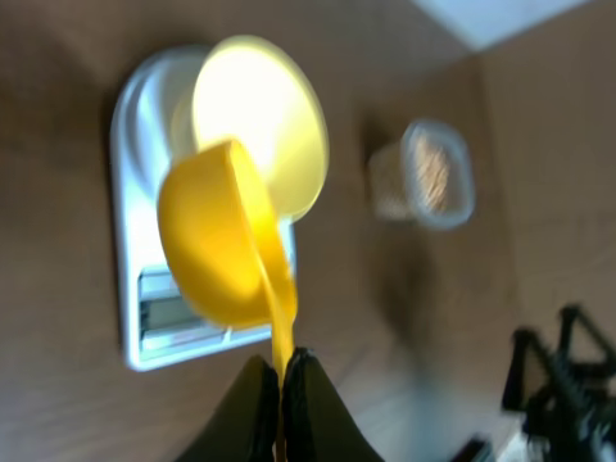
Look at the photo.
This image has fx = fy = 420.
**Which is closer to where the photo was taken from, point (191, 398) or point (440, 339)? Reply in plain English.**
Of point (191, 398) and point (440, 339), nearest the camera position is point (191, 398).

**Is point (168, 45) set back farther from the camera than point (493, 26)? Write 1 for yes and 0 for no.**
0

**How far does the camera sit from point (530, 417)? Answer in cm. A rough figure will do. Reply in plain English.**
From the look of it, point (530, 417) is 37 cm from the camera.

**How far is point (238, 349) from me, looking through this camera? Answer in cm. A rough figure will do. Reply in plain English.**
From the look of it, point (238, 349) is 33 cm from the camera.

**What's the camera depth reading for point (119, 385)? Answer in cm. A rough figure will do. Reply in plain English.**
Point (119, 385) sits 26 cm from the camera.

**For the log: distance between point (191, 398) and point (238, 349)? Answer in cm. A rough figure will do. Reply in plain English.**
The 3D distance between point (191, 398) and point (238, 349) comes to 5 cm.

